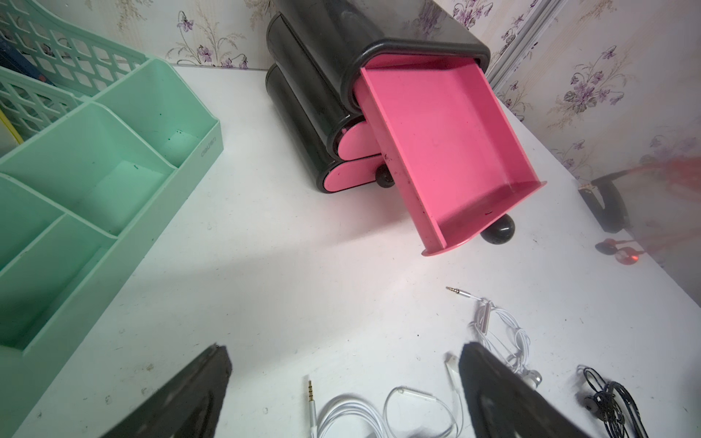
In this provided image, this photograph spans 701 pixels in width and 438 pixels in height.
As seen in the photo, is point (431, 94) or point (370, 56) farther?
point (431, 94)

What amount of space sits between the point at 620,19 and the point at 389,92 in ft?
2.210

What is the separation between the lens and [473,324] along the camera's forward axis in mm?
297

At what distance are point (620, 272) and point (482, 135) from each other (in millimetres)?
398

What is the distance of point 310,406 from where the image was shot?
208 mm

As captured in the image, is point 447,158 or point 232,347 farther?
point 447,158

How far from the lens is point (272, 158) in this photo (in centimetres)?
34.3

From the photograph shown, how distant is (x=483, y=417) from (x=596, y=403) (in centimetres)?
33.8

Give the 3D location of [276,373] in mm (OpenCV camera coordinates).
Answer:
(-61, 130, 217)

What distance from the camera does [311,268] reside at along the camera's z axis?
27.6 centimetres

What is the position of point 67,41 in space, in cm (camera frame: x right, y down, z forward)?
(-28.8, -16.9, 25.3)

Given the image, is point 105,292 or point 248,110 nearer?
point 105,292

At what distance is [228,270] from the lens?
0.820 feet

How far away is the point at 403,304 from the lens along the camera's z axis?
0.933 feet

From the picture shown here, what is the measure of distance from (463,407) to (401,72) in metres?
0.324

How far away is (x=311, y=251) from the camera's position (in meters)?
0.287

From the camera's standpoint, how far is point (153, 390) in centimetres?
18.9

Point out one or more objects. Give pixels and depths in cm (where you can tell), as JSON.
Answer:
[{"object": "pink drawer", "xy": [447, 151], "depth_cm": 25.8}, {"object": "red earphones", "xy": [683, 171]}]
